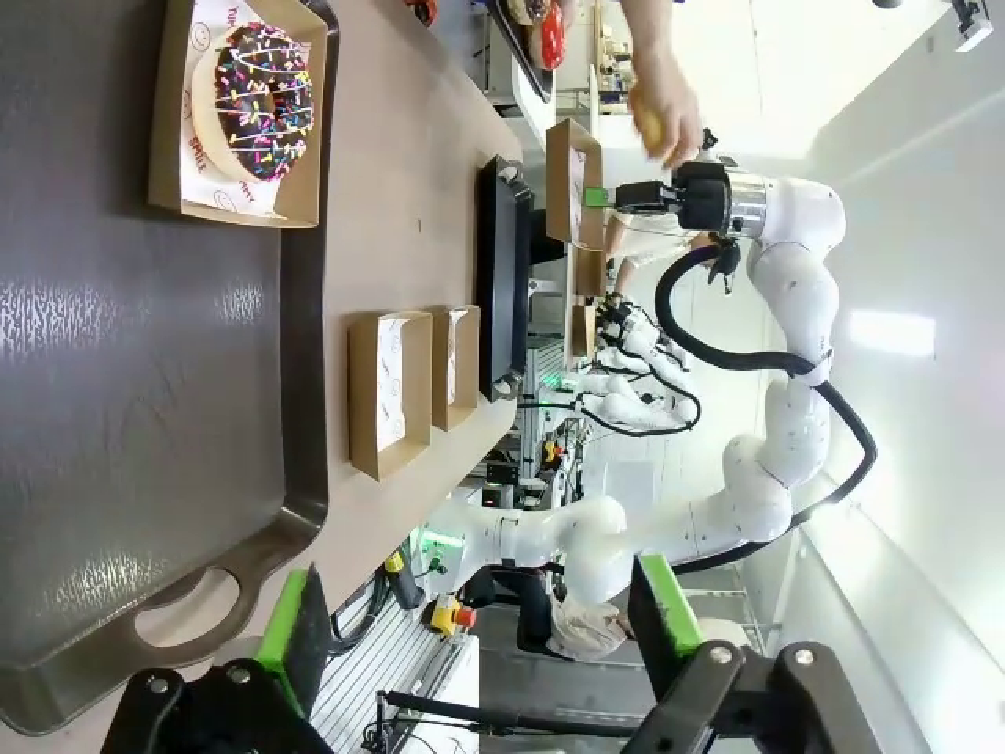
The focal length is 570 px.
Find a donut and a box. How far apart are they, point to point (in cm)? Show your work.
Donut: pixel (253, 102), depth: about 25.5 cm
Box: pixel (416, 384), depth: about 60.2 cm
Difference in the image plane: about 15.2 cm
Depth difference = 60.2 - 25.5 = 34.7 cm
Straight-line distance = sqrt(difference in the image plane^2 + depth difference^2) = sqrt(15.2^2 + 34.7^2) = 37.9 cm
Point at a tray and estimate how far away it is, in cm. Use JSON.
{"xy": [165, 454], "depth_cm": 27.5}
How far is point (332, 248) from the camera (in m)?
0.452
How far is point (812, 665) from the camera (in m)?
0.088
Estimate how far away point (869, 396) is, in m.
2.824
